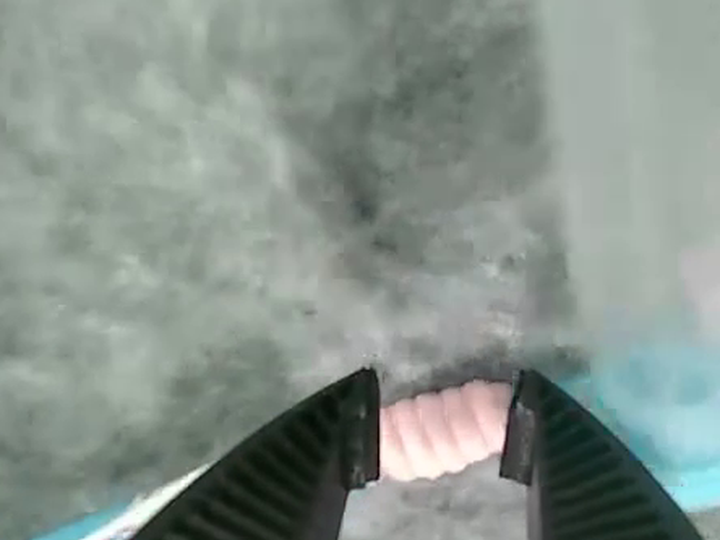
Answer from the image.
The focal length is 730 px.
camera range to the pouch at pixel (714, 214) (cm)	12.2
camera range to the spot at (198, 227) (cm)	12.4
camera range to the spot at (445, 456) (cm)	14.0
camera range to the spot at (321, 480) (cm)	10.4
camera range to the spot at (179, 42) (cm)	10.9
